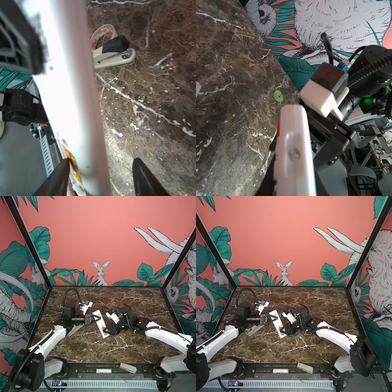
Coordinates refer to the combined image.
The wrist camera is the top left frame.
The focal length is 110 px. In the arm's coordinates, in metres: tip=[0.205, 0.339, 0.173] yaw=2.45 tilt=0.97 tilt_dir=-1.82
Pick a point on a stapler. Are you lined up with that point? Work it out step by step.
Stapler: pixel (112, 50)
Where the gripper would land if lowered straight down: (99, 164)
Gap right in the picture: about -0.024 m, ignoring height (the point only appears right of the landing spot because of the viewpoint)
Gap up in the picture: about 0.217 m
Picture right, in the arm's axes = (cos(yaw), sin(yaw)) = (cos(2.45), sin(2.45)) = (-0.770, 0.638)
Picture up, in the arm's axes = (-sin(yaw), cos(yaw)) = (-0.638, -0.770)
Move = gap right * picture right + gap up * picture up = -0.024 * (-0.770, 0.638) + 0.217 * (-0.638, -0.770) = (-0.120, -0.182) m
Goal = tip + move = (0.205, 0.339) + (-0.120, -0.182) = (0.085, 0.157) m
Distance to move = sqrt((-0.120)^2 + (-0.182)^2) = 0.218 m
Lined up (within 0.02 m)? 0.218 >= 0.02, so no
